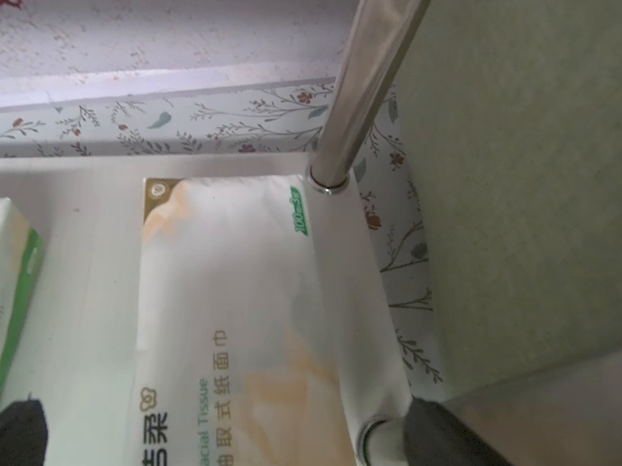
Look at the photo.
| point (308, 387) depth estimate | 6.4 inches. |
| sensor-to-point (387, 282) distance | 13.2 inches. |
| d(point (33, 354), point (81, 340)) | 1.0 inches. |
| real distance point (61, 132) to point (387, 282) | 12.8 inches. |
